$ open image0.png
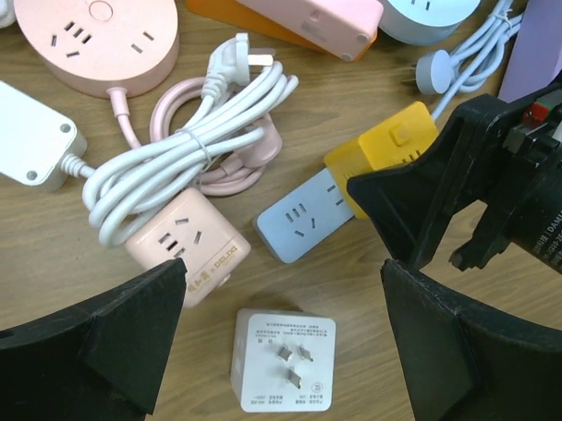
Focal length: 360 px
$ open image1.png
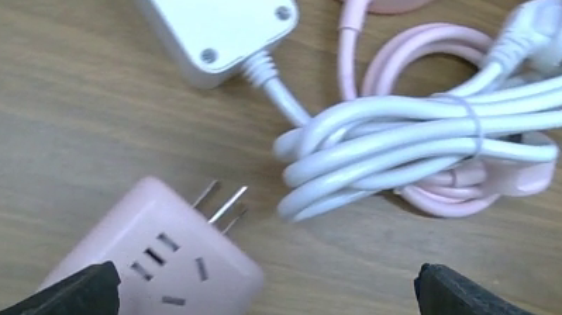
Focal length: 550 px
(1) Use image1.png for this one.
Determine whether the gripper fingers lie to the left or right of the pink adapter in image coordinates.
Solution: right
